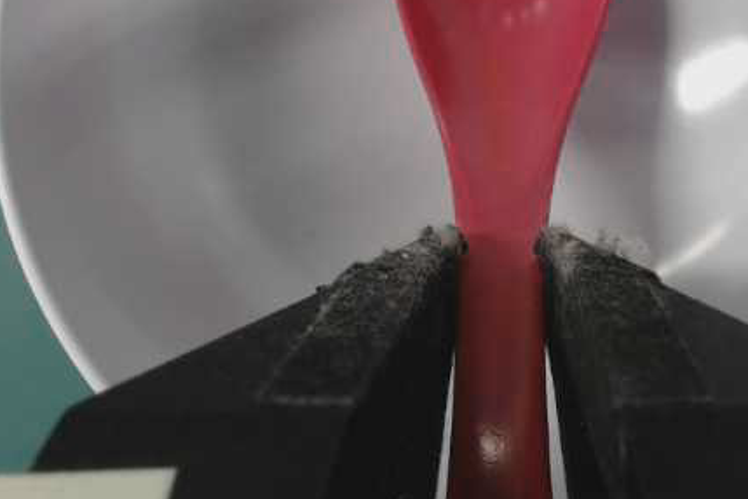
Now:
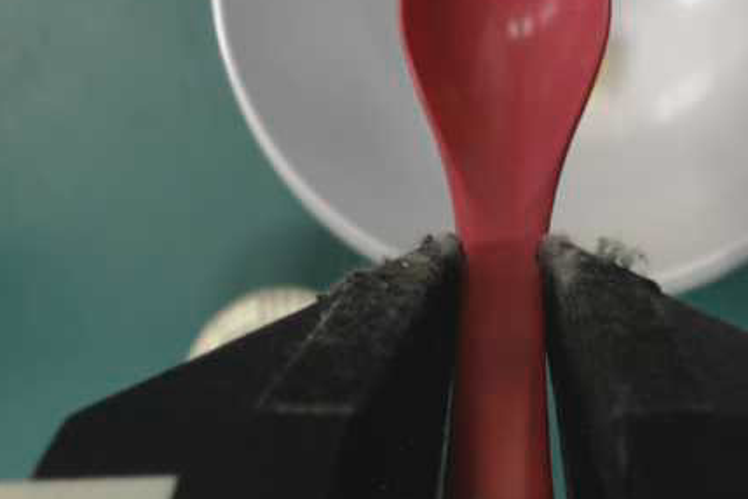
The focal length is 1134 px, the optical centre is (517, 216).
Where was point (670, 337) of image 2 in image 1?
on the gripper
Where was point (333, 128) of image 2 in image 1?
[163, 289]
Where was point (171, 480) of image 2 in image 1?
on the gripper
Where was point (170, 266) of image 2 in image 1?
out of view
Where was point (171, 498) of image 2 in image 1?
on the gripper
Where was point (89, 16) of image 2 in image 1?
out of view
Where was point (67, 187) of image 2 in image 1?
out of view
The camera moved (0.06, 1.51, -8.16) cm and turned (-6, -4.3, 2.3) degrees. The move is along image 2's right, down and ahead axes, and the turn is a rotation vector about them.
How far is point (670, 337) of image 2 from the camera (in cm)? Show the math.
Same point in image 1: it moves with the camera, so can't triangulate
Depth ≈ 10.5 cm
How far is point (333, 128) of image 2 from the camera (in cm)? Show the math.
Same point in image 1: (163, 289)
Lens distortion: small
Corrected for the turn = (163, 289) rotated by (6, 4.3, -2.3) degrees = (256, 182)
Disparity in x = 256 - 333 = -77 px
Pixels from centre = 256 - 517 = -261 px
Depth = (focal length · move right - pixels from centre · move ahead) / disparity = (1134 · 0.06 - (-261) · (-8.16)) / (-77) = (68.04 - 2129.76) / (-77) = -2061.72 / (-77) = 26.8 cm
